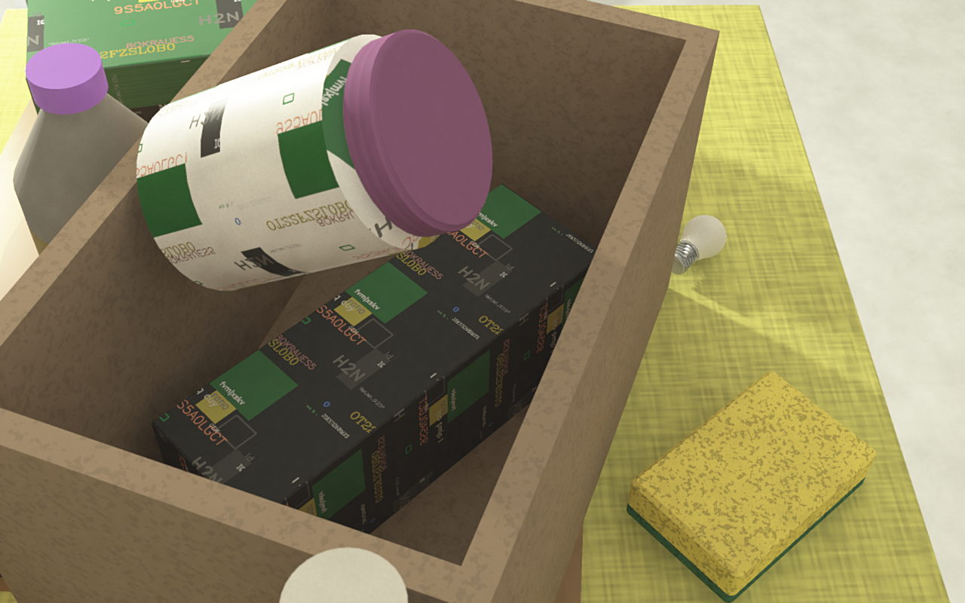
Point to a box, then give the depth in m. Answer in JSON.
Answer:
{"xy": [390, 372], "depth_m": 0.517}

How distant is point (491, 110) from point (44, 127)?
0.212 m

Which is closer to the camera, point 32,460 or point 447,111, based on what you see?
point 32,460

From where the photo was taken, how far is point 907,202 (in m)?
1.703

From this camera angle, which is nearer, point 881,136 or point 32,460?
point 32,460

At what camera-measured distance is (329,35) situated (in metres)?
0.596

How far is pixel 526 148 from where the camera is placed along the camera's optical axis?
605 millimetres

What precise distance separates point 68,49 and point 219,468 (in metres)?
0.183

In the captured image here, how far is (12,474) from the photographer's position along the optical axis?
393mm

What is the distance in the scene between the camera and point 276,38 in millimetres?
540

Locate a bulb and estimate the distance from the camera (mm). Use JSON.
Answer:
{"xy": [699, 242], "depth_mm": 655}

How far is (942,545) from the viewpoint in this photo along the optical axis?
133.8cm

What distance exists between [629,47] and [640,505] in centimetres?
20.8

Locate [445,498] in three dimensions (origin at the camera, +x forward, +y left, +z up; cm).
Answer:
(56.3, 1.7, -9.3)

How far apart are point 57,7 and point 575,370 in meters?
0.441

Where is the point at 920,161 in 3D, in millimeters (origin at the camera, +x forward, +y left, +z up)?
(1761, -645, 206)

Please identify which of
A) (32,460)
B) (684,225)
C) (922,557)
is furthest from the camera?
(684,225)

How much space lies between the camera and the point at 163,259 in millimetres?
497

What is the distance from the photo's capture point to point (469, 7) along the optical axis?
555 millimetres
